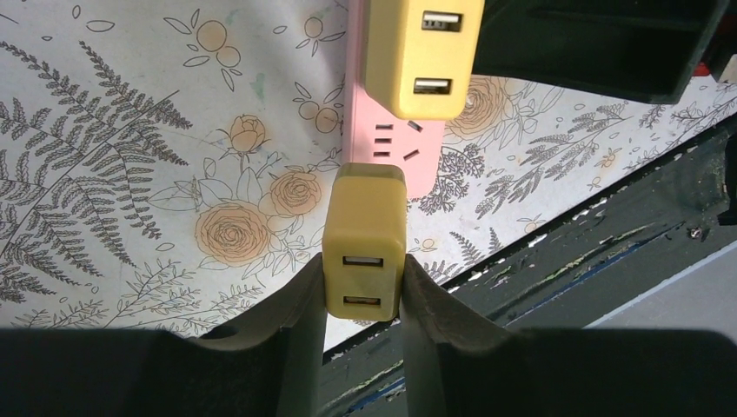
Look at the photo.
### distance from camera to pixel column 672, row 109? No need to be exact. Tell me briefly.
Somewhere near 23 centimeters.

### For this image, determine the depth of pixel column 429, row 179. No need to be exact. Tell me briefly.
Roughly 18 centimeters from the viewpoint.

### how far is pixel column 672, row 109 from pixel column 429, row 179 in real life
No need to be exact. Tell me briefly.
Around 17 centimeters.

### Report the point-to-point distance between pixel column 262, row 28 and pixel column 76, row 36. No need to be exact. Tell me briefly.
It comes to 7 centimeters.

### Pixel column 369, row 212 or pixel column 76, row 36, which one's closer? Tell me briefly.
Pixel column 369, row 212, it seems.

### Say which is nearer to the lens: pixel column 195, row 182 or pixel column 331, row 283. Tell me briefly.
Pixel column 331, row 283 is in front.

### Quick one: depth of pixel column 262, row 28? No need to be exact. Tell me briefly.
It's about 16 centimeters away.

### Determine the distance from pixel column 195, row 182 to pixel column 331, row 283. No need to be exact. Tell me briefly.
roughly 11 centimeters

